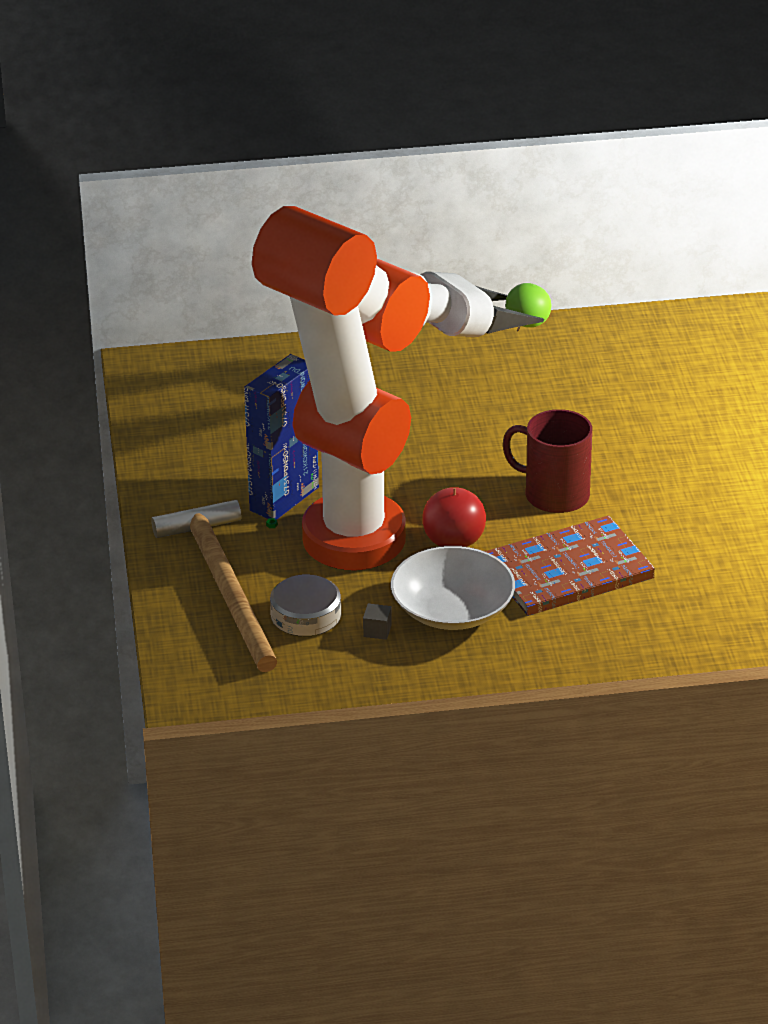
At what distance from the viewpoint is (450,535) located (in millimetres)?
3690

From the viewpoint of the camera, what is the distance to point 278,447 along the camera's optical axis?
3.73m

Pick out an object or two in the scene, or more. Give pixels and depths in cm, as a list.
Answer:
- can (305, 605): 358.8 cm
- box (276, 441): 371.7 cm

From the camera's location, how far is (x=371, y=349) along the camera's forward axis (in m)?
4.10

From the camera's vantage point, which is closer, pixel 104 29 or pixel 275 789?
pixel 275 789

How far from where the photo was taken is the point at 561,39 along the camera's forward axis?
256.44 inches

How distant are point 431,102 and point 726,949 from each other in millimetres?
3143

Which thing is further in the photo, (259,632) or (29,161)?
(29,161)

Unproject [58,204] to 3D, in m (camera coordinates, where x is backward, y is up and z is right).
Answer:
(-5.972, 0.614, -0.650)

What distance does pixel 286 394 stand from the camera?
12.127ft

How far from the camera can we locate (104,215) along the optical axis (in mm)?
3982

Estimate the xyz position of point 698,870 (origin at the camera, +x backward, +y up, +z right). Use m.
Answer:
(-3.399, -0.408, 0.358)

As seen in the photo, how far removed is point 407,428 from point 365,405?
0.284 ft

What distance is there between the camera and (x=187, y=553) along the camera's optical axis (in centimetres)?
373.1

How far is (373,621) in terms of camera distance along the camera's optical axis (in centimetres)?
357.7

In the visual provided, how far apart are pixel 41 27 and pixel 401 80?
0.83m

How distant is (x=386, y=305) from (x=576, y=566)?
1.314 ft

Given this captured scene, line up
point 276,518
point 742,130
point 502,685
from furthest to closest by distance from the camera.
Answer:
point 742,130 > point 276,518 > point 502,685
